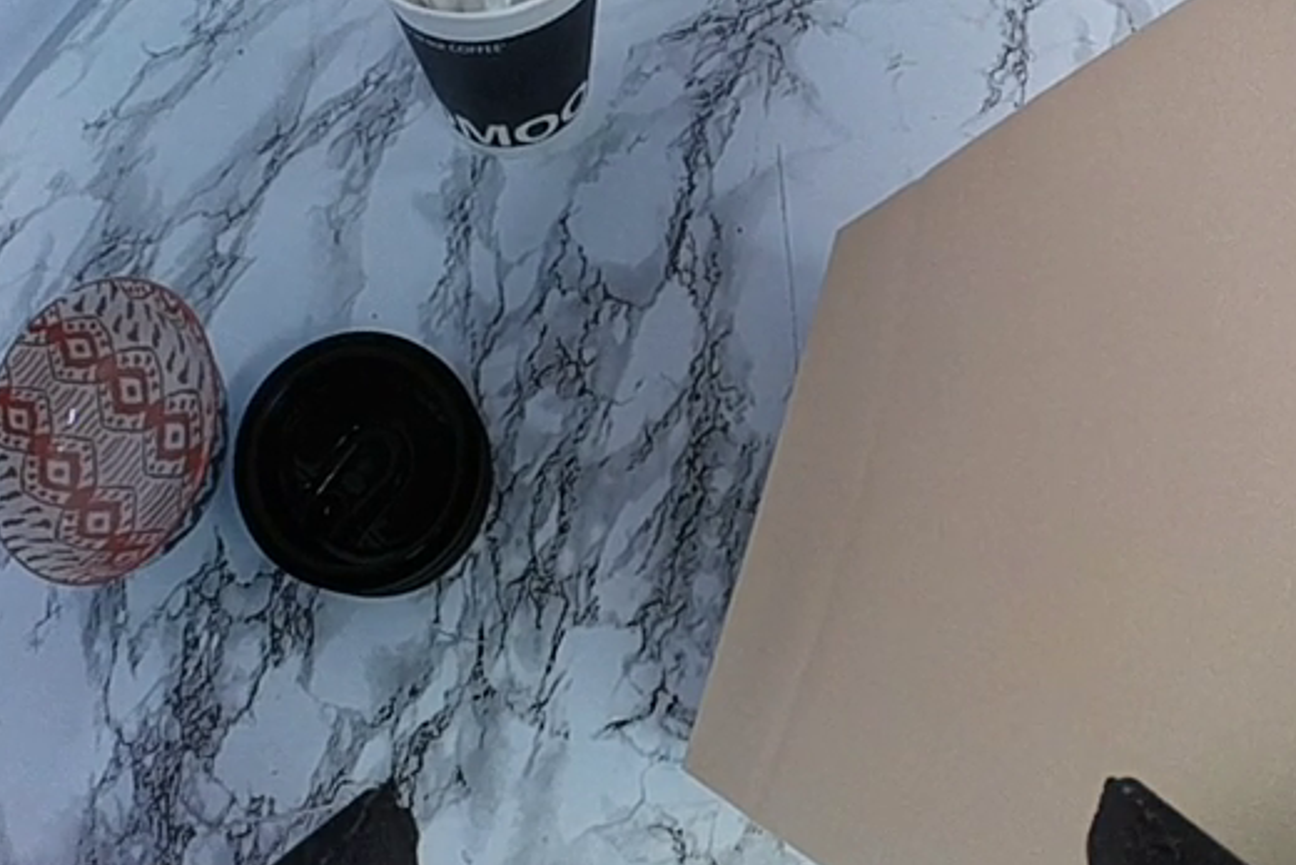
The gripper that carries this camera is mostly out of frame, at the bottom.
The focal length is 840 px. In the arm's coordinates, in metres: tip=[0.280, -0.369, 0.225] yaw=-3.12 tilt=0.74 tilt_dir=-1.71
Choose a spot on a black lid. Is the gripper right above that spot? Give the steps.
Black lid: at (360, 449)
Going straight down, the gripper lands at: (673, 720)
Offset right in the image ≈ -0.113 m
Offset up in the image ≈ 0.092 m
Image right, in the arm's axes = (cos(yaw), sin(yaw)) = (cos(-3.12), sin(-3.12)) = (-1.000, -0.022)
Image up, in the arm's axes = (-sin(yaw), cos(yaw)) = (0.022, -1.000)
Move = offset right * image right + offset up * image up = -0.113 * (-1.000, -0.022) + 0.092 * (0.022, -1.000) = (0.115, -0.090) m
Target = tip + move = (0.280, -0.369) + (0.115, -0.090) = (0.395, -0.459) m
Length of the move = sqrt(0.115^2 + (-0.090)^2) = 0.146 m
Lined up (within 0.02 m)? 0.146 >= 0.02, so no
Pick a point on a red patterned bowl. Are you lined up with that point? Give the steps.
Red patterned bowl: at (105, 407)
Going straight down, the gripper lands at: (673, 720)
Offset right in the image ≈ -0.243 m
Offset up in the image ≈ 0.111 m
Image right, in the arm's axes = (cos(yaw), sin(yaw)) = (cos(-3.12), sin(-3.12)) = (-1.000, -0.022)
Image up, in the arm's axes = (-sin(yaw), cos(yaw)) = (0.022, -1.000)
Move = offset right * image right + offset up * image up = -0.243 * (-1.000, -0.022) + 0.111 * (0.022, -1.000) = (0.245, -0.106) m
Target = tip + move = (0.280, -0.369) + (0.245, -0.106) = (0.525, -0.475) m
Length of the move = sqrt(0.245^2 + (-0.106)^2) = 0.267 m
Lined up (within 0.02 m)? 0.267 >= 0.02, so no
